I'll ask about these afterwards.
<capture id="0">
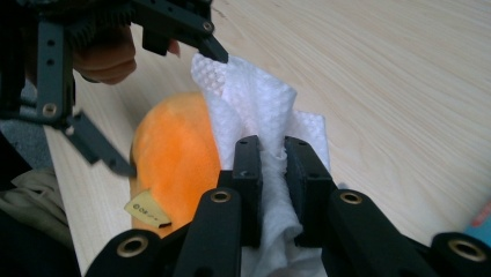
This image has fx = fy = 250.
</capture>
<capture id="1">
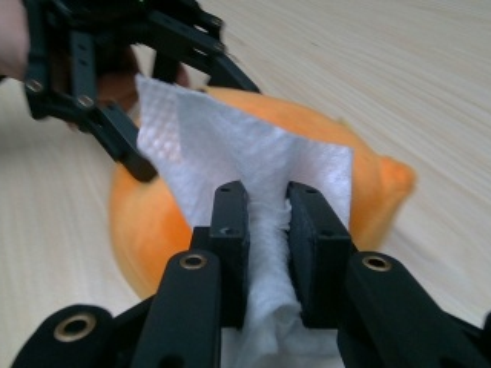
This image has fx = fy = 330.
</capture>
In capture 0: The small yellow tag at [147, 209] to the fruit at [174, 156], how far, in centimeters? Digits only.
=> 2.5
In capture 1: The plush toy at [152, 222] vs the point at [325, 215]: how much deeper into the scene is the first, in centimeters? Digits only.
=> 4.2
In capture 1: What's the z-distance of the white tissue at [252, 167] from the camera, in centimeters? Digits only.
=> 11.0
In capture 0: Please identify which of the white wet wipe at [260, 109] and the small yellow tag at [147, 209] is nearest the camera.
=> small yellow tag
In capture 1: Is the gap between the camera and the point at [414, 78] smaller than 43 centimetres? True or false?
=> true
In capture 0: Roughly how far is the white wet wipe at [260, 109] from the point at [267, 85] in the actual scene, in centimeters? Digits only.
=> 1.5
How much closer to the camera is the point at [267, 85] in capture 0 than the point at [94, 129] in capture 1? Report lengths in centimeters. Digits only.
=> 2.4
